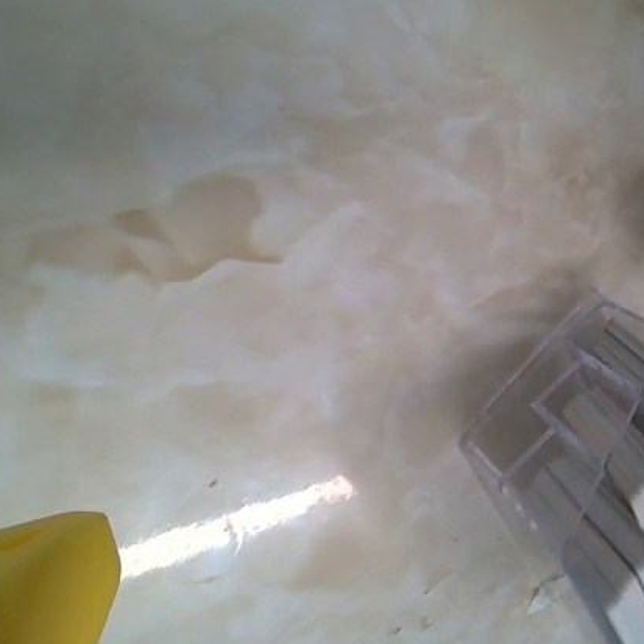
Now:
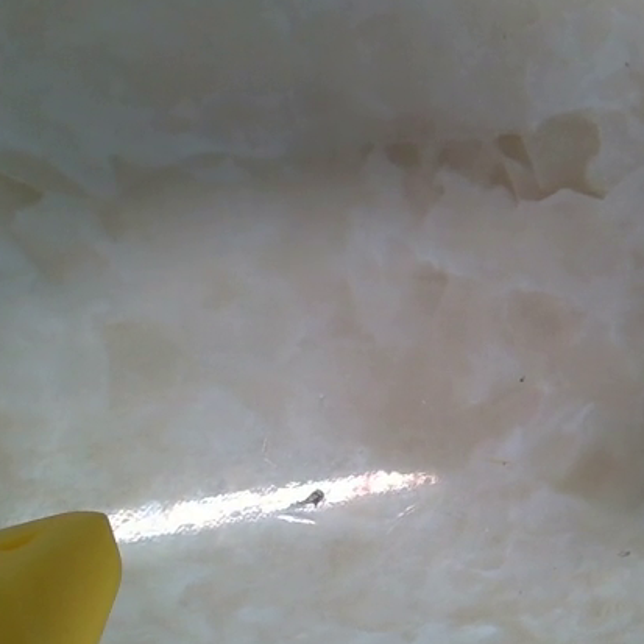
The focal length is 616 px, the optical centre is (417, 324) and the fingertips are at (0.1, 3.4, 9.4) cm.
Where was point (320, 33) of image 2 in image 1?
out of view
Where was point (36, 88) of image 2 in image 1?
out of view
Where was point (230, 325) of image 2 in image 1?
out of view
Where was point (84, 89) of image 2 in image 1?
out of view
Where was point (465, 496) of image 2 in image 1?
[162, 631]
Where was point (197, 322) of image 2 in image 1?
out of view
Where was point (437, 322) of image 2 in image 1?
[73, 446]
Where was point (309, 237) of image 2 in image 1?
out of view
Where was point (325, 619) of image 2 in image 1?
out of view
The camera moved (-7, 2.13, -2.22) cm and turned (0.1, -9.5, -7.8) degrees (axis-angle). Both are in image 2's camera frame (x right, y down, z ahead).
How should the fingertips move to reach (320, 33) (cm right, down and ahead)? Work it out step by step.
Same point in image 1: out of view, so can't triangulate
Depth ≈ 15.8 cm
Right of the camera = (x − centre x) × depth / focal length = (320 − 417) × 15.8 / 616 = -2.5 cm
Down from the camera = (y − centre y) × depth / focal length = (33 − 324) × 15.8 / 616 = -7.5 cm
Offset = (right, down, depth) − fingertips = (-2.5, -7.5, 15.8) − (0.1, 3.4, 9.4) = (-2.6, -10.9, 6.4) cm
Between the fingers? no
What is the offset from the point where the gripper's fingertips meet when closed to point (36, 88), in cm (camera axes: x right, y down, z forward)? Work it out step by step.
Same point in image 1: out of view, so can't triangulate
Depth ≈ 13.3 cm
Right of the camera = (x − centre x) × depth / focal length = (36 − 417) × 13.3 / 616 = -8.2 cm
Down from the camera = (y − centre y) × depth / focal length = (88 − 324) × 13.3 / 616 = -5.1 cm
Offset = (right, down, depth) − fingertips = (-8.2, -5.1, 13.3) − (0.1, 3.4, 9.4) = (-8.3, -8.5, 3.9) cm
Between the fingers? no
